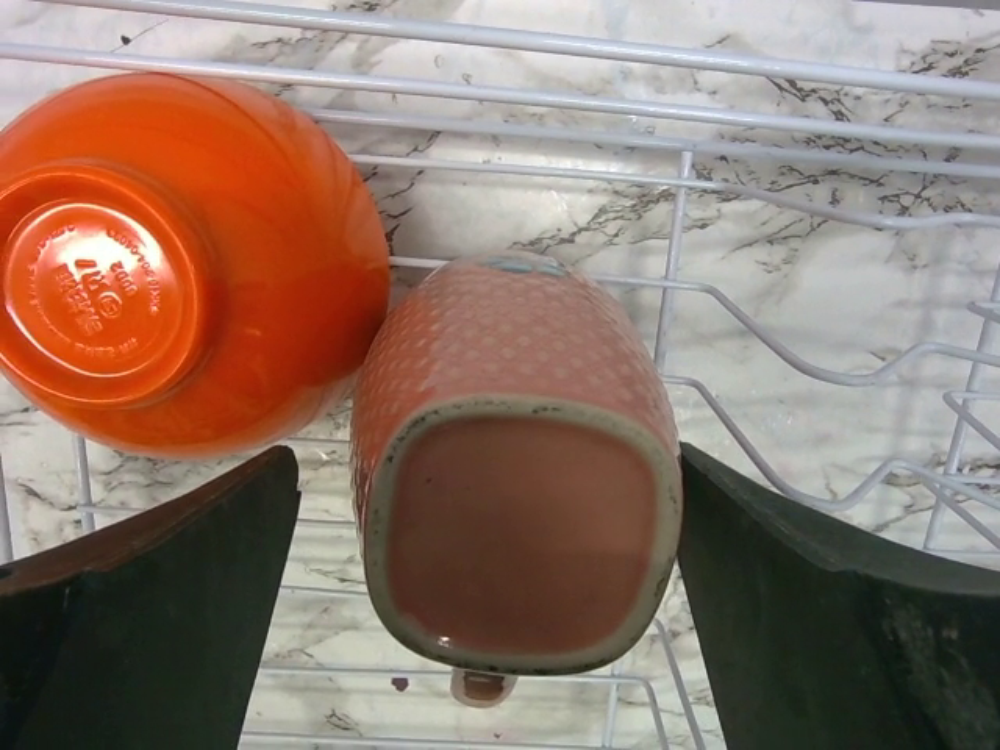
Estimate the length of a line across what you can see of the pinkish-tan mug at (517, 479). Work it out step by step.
True span ≈ 8.4 cm
Opposite edges: (517, 257), (517, 674)
Span in pixels = 674 - 257 = 417 px
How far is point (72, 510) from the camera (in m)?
0.233
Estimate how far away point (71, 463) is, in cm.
22.8
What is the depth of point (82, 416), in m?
0.147
